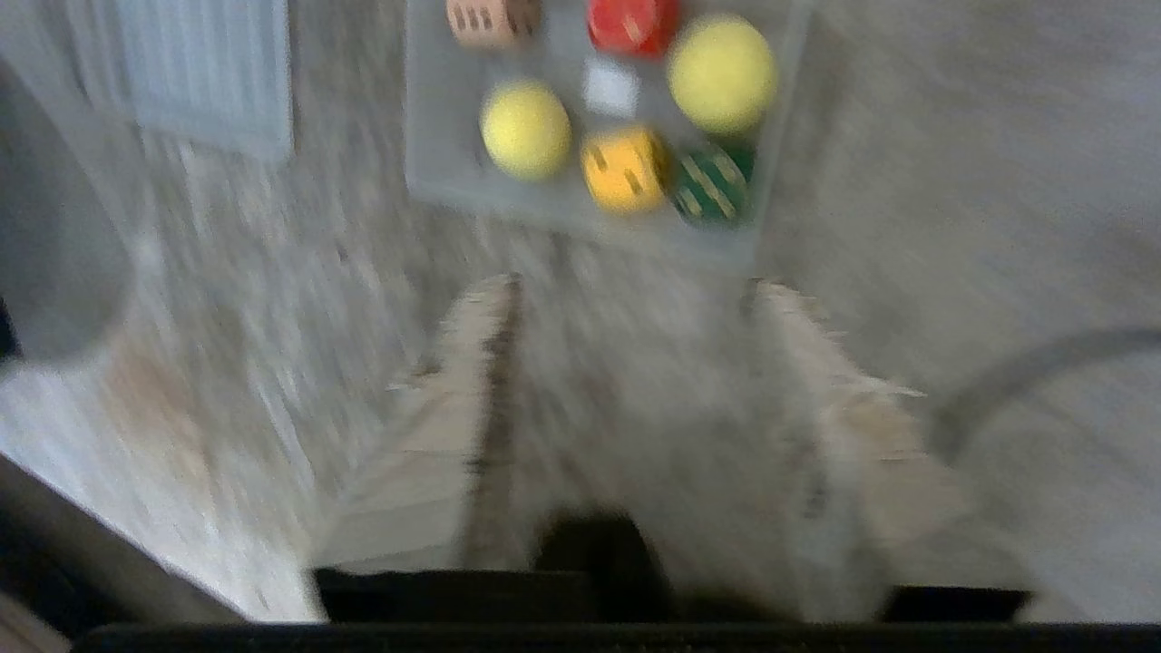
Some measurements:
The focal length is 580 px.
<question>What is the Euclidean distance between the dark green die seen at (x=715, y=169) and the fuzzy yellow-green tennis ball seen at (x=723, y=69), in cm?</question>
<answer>6.4cm.</answer>
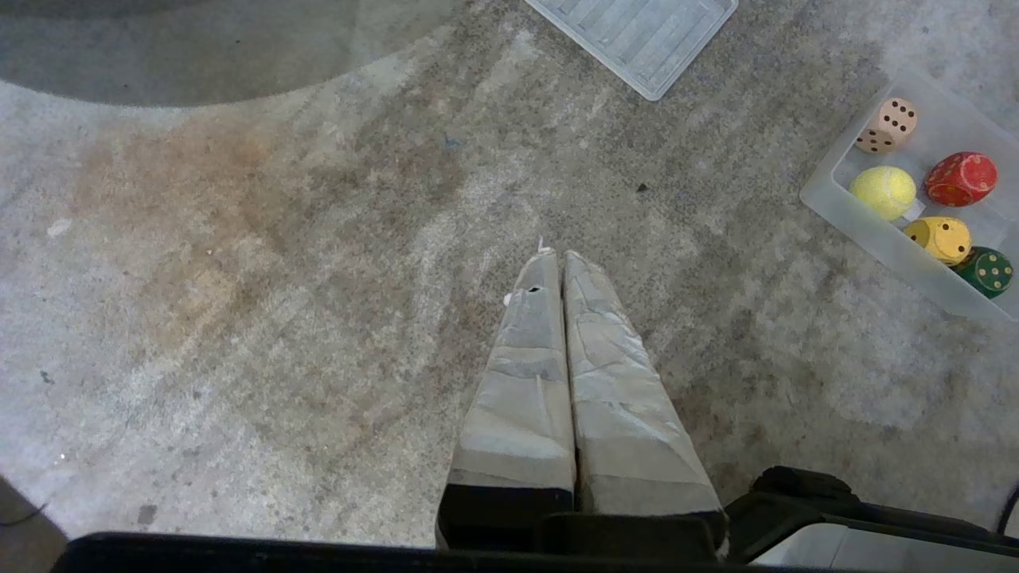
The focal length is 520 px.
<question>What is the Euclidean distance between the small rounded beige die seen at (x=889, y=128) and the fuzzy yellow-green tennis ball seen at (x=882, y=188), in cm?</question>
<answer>7.8cm.</answer>
